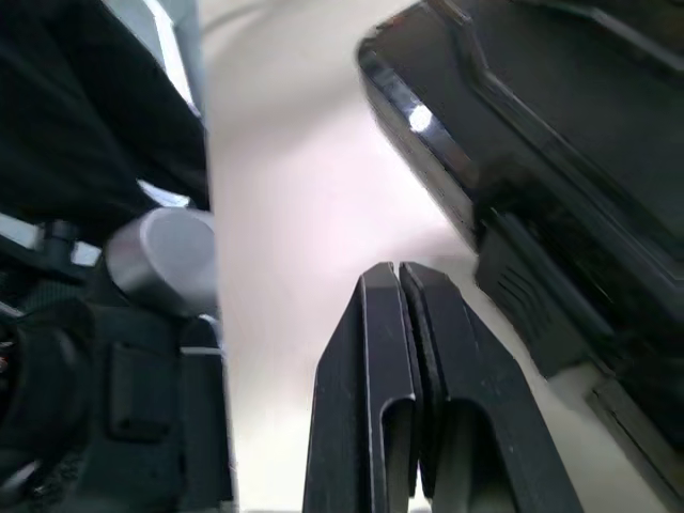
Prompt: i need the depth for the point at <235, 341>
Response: 138mm

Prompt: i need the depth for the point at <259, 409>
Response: 125mm

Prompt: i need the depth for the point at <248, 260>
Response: 151mm

